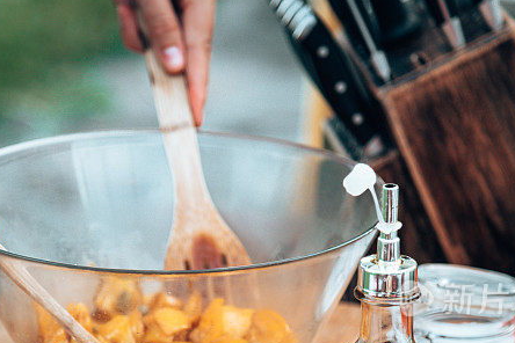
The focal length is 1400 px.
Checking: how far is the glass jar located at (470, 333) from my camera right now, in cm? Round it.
Roughly 92 cm.
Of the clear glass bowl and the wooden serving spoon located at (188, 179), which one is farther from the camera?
The wooden serving spoon.
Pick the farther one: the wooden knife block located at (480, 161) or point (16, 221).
The wooden knife block located at (480, 161).
